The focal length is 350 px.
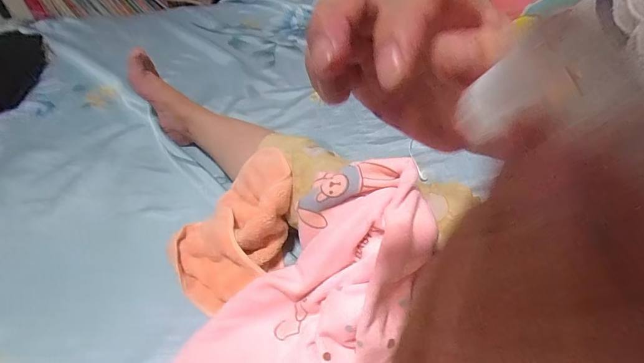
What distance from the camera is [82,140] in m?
0.77

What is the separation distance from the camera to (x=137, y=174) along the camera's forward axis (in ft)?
2.29

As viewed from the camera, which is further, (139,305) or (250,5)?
(250,5)

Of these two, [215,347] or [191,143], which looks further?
[191,143]

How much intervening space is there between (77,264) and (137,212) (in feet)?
0.39

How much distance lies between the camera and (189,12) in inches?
40.54

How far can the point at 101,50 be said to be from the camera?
1.01 m

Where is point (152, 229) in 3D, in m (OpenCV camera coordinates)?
(-0.297, 0.085, 0.619)

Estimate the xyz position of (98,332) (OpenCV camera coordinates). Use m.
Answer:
(-0.329, 0.221, 0.519)

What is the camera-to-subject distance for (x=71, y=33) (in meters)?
1.06

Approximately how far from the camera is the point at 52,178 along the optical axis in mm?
698

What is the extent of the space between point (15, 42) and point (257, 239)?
3.096ft

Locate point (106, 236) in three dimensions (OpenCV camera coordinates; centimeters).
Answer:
(-37.3, 9.5, 61.3)

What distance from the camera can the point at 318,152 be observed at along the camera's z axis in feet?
1.78

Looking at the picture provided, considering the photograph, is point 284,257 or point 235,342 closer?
point 235,342

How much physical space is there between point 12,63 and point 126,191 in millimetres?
645

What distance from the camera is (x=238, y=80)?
2.817 ft

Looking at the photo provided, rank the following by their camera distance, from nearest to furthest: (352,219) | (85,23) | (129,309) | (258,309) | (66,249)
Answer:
(352,219) < (258,309) < (129,309) < (66,249) < (85,23)

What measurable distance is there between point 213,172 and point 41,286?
1.059 feet

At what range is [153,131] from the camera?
729 mm

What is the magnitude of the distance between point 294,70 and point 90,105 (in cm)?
48.9

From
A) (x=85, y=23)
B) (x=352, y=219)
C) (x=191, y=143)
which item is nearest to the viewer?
(x=352, y=219)

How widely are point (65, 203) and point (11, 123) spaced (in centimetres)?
29.2
